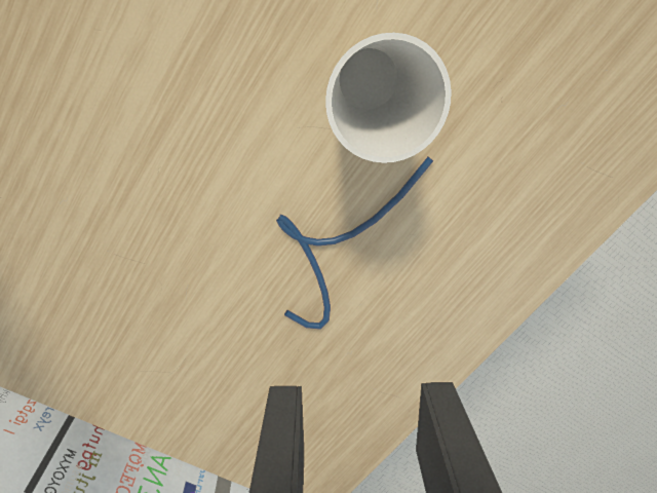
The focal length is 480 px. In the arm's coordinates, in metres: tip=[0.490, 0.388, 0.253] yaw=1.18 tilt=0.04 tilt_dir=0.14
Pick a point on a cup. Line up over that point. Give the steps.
Cup: at (388, 98)
Where the gripper would land: (325, 159)
Gap right in the image ≈ 0.045 m
Gap up in the image ≈ 0.045 m
Image right, in the arm's axes = (cos(yaw), sin(yaw)) = (cos(1.18), sin(1.18)) = (0.381, 0.925)
Image up, in the arm's axes = (-sin(yaw), cos(yaw)) = (-0.925, 0.381)
Move = gap right * image right + gap up * image up = 0.045 * (0.381, 0.925) + 0.045 * (-0.925, 0.381) = (-0.024, 0.059) m
New position = tip + move = (0.490, 0.388) + (-0.024, 0.059) = (0.466, 0.447) m
Distance to move = sqrt((-0.024)^2 + 0.059^2) = 0.064 m
Lined up already (within 0.02 m)? 0.064 >= 0.02, so no
